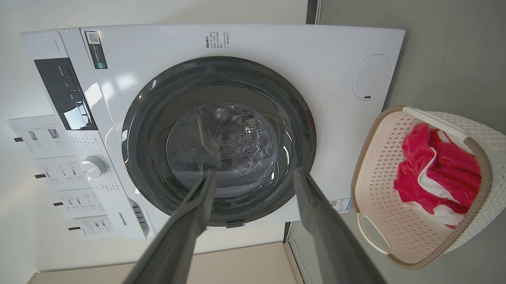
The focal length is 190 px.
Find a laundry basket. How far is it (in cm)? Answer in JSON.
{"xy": [419, 238], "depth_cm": 44.6}
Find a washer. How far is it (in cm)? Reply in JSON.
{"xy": [252, 90], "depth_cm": 47.3}
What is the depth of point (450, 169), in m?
0.34
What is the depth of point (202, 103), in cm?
47.8
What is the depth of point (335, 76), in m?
0.51
